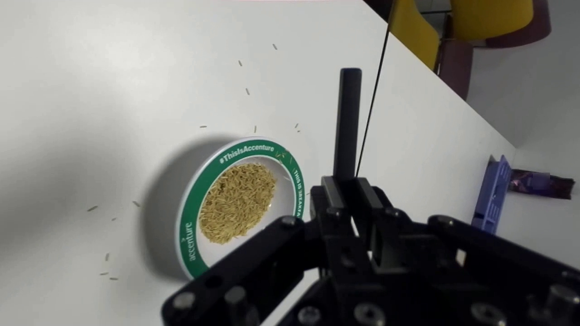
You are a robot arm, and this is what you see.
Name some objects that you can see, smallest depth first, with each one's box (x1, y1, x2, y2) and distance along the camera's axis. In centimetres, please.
green and white bowl: [175, 137, 306, 278]; 30.5 cm
yellow chair: [388, 0, 439, 70]; 108.3 cm
blue plastic tray: [472, 155, 511, 234]; 118.5 cm
yellow chair: [450, 0, 533, 41]; 122.6 cm
purple snack wrapper: [508, 169, 575, 200]; 144.9 cm

